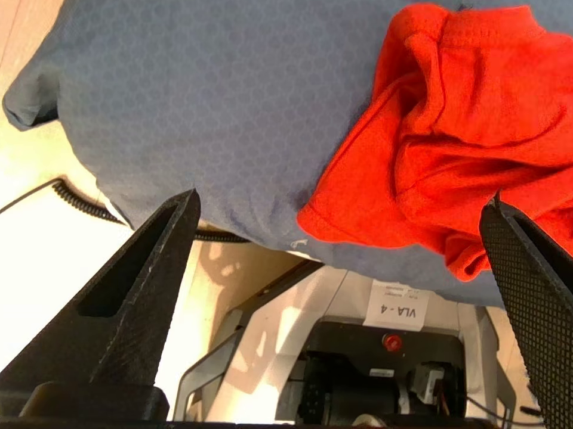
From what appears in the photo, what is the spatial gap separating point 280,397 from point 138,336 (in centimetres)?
53.0

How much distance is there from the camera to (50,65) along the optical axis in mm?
207

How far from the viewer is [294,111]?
8.25 inches

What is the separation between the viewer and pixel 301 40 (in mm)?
201

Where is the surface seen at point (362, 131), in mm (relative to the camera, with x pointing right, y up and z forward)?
(40, 43, 205)

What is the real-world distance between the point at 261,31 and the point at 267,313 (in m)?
0.44

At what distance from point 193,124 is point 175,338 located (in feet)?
2.02

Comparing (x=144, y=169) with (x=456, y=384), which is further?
(x=456, y=384)

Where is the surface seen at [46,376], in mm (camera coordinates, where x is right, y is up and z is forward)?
(-39, -26, 66)

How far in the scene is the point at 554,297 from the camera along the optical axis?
0.08 meters

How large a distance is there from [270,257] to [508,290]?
660 millimetres

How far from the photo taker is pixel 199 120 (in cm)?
21.1

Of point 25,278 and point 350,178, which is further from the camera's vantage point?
point 25,278

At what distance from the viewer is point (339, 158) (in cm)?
21.3

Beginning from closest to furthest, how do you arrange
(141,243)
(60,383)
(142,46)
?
(60,383)
(141,243)
(142,46)

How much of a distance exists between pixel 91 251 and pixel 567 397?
0.72 m

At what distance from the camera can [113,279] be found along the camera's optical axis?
0.286 ft

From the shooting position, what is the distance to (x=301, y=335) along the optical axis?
0.56m

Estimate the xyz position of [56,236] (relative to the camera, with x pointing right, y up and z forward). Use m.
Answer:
(-0.381, -0.038, 0.671)

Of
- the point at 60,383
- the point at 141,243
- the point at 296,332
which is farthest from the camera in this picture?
the point at 296,332

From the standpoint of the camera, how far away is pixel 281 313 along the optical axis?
565 millimetres

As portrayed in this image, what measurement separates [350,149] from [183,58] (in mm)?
95

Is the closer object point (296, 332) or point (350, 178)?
point (350, 178)
